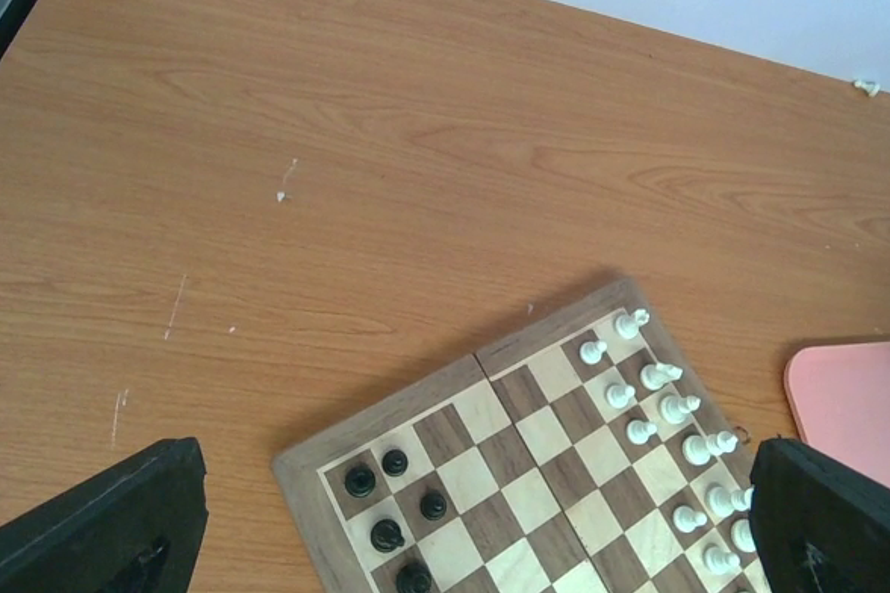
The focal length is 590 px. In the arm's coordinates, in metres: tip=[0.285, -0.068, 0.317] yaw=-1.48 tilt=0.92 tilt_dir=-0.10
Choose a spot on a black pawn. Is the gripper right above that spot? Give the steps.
Black pawn: pixel (413, 581)
Going straight down, the gripper lands at: (363, 533)
Error right in the image: about 0.028 m
Error up in the image: about -0.024 m
Image right, in the arm's axes = (cos(yaw), sin(yaw)) = (cos(-1.48), sin(-1.48)) = (0.091, -0.996)
Image up, in the arm's axes = (-sin(yaw), cos(yaw)) = (0.996, 0.091)
Move = error right * image right + error up * image up = 0.028 * (0.091, -0.996) + (-0.024) * (0.996, 0.091) = (-0.021, -0.030) m
Target = tip + move = (0.285, -0.068) + (-0.021, -0.030) = (0.264, -0.098) m
Length of the move = sqrt((-0.021)^2 + (-0.030)^2) = 0.037 m
Lined up (within 0.02 m)? 0.037 >= 0.02, so no
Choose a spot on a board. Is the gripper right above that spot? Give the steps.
Board: pixel (556, 531)
Going straight down, the gripper lands at: (363, 533)
Error right in the image: about 0.118 m
Error up in the image: about 0.003 m
Image right, in the arm's axes = (cos(yaw), sin(yaw)) = (cos(-1.48), sin(-1.48)) = (0.091, -0.996)
Image up, in the arm's axes = (-sin(yaw), cos(yaw)) = (0.996, 0.091)
Move = error right * image right + error up * image up = 0.118 * (0.091, -0.996) + 0.003 * (0.996, 0.091) = (0.014, -0.117) m
Target = tip + move = (0.285, -0.068) + (0.014, -0.117) = (0.299, -0.185) m
Length of the move = sqrt(0.014^2 + (-0.117)^2) = 0.118 m
Lined up (within 0.02 m)? 0.118 >= 0.02, so no
